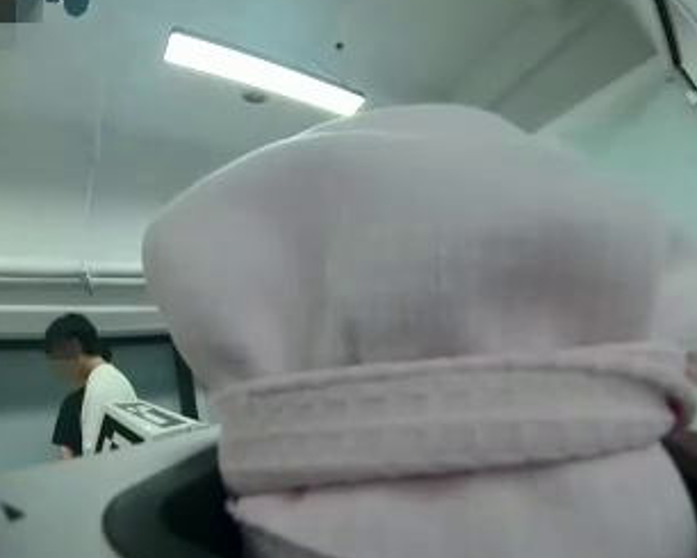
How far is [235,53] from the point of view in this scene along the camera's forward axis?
1654 millimetres

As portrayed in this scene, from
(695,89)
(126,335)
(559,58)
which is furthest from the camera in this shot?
(126,335)

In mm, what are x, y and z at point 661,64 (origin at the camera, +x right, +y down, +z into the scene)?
(1809, -1305, 1285)

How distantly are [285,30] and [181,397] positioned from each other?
9.133 feet

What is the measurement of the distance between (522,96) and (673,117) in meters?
1.207

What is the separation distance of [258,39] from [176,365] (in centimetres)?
249.5

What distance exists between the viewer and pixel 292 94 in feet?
6.569

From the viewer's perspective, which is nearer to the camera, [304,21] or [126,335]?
[304,21]

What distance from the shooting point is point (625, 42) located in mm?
1488

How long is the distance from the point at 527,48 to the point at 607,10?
2.317ft

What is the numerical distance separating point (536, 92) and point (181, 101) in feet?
9.135

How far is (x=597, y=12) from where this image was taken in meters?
1.626

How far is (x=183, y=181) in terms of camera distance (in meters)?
2.952

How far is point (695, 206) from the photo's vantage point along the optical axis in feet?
4.060

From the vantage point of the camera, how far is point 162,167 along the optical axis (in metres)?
2.826

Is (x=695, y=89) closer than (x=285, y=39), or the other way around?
(x=695, y=89)

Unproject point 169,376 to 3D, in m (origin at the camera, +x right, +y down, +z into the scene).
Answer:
(-1.435, 0.772, 2.682)

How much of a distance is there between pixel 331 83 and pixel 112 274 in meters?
1.800

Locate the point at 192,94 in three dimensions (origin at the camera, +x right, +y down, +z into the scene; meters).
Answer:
(-1.271, -1.393, 2.475)

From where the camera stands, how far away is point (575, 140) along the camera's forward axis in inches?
73.28

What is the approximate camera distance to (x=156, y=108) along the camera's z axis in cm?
249.4

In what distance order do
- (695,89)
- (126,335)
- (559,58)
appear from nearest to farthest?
(695,89), (559,58), (126,335)
